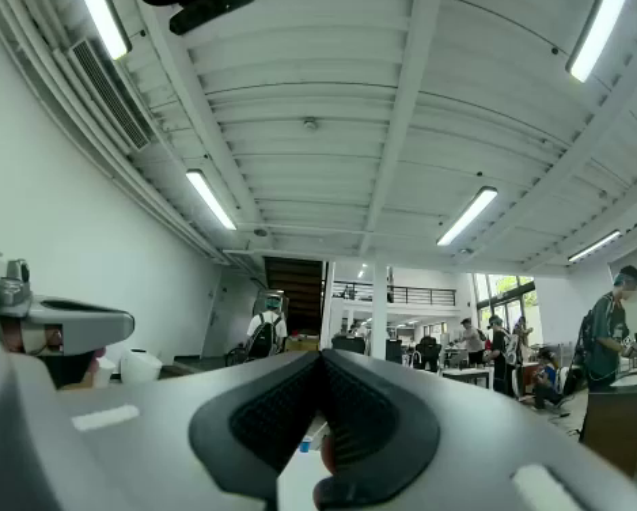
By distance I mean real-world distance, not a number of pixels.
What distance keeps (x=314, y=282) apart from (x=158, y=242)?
3.126 meters

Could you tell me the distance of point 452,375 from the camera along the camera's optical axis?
8.720ft

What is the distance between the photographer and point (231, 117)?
1.570m

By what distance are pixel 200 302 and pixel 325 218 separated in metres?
3.202

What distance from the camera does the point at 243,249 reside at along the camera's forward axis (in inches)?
154.65

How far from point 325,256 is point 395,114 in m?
2.638

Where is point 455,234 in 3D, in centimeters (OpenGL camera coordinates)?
(173.2, 25.9, -229.6)

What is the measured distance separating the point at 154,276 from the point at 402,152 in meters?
3.844

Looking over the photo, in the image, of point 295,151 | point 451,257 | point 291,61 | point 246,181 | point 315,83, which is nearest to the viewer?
point 291,61

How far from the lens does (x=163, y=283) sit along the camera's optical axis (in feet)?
9.919

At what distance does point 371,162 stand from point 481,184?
4.252 ft

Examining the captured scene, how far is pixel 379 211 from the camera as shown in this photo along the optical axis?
2342mm

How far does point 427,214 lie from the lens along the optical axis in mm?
2532

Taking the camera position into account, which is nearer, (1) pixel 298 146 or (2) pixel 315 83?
(2) pixel 315 83

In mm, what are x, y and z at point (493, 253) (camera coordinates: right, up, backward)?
(3340, 19, -3203)

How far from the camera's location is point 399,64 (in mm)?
1034

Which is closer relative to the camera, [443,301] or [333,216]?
[333,216]

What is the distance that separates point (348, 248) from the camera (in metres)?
3.733

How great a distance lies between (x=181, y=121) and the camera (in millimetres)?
1582

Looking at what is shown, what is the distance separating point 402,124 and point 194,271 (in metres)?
4.200

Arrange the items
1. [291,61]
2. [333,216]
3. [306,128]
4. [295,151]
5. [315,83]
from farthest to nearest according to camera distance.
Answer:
[333,216]
[295,151]
[306,128]
[315,83]
[291,61]

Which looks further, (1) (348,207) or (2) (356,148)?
(1) (348,207)

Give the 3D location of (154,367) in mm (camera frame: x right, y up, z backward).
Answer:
(-2168, -1490, -2112)
